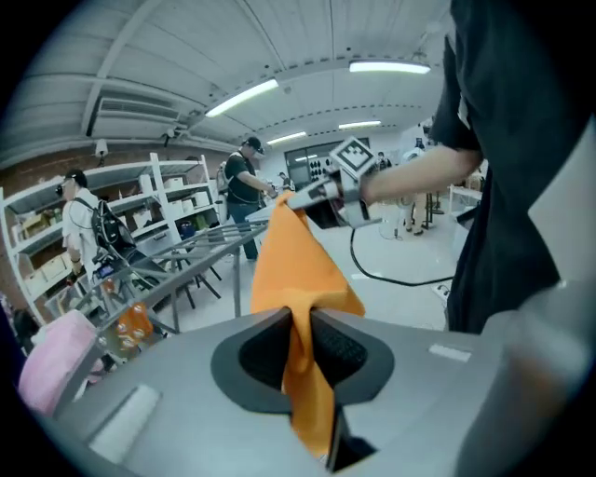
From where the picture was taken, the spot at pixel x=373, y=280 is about 1.30m away.
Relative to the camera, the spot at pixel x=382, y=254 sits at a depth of 1.68m.
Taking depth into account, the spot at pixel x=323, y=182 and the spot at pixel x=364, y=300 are 1.21m apart.
